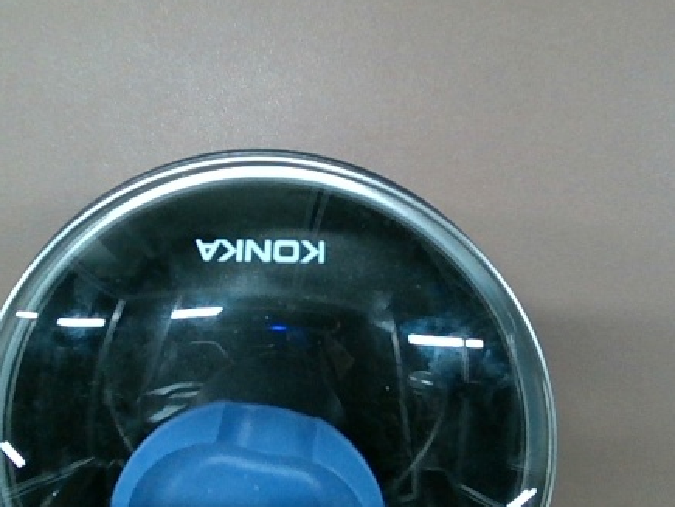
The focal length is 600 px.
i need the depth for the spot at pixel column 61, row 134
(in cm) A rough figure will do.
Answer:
Depth: 25cm.
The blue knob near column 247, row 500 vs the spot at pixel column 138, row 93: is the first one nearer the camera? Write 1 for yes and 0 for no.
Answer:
1
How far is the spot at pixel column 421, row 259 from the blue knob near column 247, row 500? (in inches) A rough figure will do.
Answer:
Just about 3in.
